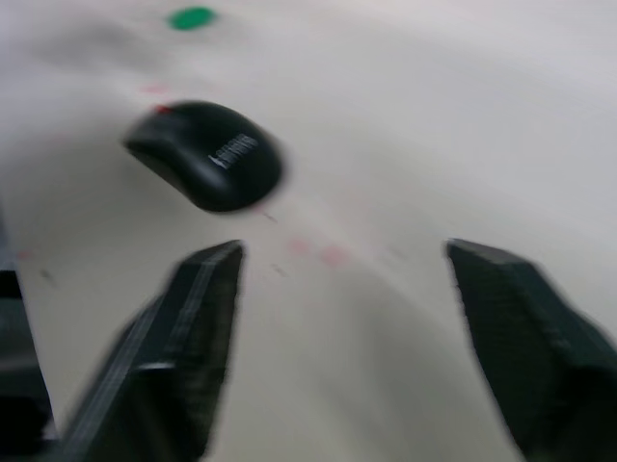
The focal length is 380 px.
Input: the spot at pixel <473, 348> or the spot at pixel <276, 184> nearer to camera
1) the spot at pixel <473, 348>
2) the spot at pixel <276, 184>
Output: 1) the spot at pixel <473, 348>
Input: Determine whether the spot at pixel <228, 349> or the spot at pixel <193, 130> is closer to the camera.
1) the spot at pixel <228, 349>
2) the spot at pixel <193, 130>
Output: 1) the spot at pixel <228, 349>
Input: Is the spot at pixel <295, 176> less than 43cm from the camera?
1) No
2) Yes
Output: 2) Yes
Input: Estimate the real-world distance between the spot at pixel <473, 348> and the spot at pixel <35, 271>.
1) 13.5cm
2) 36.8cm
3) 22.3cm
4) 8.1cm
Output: 3) 22.3cm
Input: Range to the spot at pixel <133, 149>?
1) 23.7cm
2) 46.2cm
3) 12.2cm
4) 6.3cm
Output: 1) 23.7cm
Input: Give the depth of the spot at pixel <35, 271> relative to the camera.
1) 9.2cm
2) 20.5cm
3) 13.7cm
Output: 2) 20.5cm
